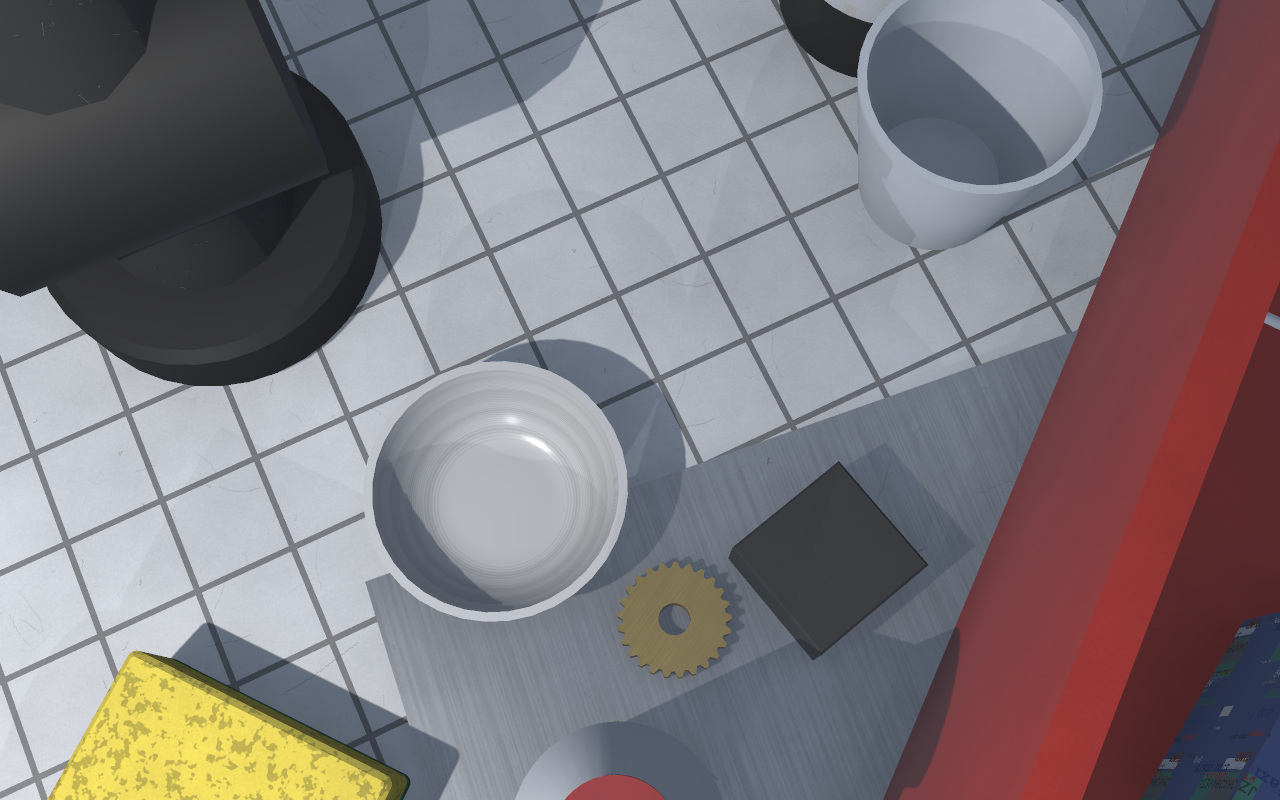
> How far away from the viewer does the block at pixel <826, 560> sit? Answer in a sentence.
The camera sees the block at pixel <826, 560> at a depth of 449 mm.
> distance from the spot at <536, 583> to the bowl at pixel <495, 491>? Answer in a sentence.
In the real scene, the spot at <536, 583> and the bowl at pixel <495, 491> are separated by 37 mm, point to point.
> between the spot at <1090, 91> and the cup at pixel <968, 112> which is further from camera
Answer in a sentence.
Seen from the camera, of the spot at <1090, 91> and the cup at pixel <968, 112> the further one is the cup at pixel <968, 112>.
> Say which is nearer to the lens: the bowl at pixel <495, 491> or the spot at <268, 33>. Answer in a sentence.
Depth-wise, of the bowl at pixel <495, 491> and the spot at <268, 33>, the nearer is the spot at <268, 33>.
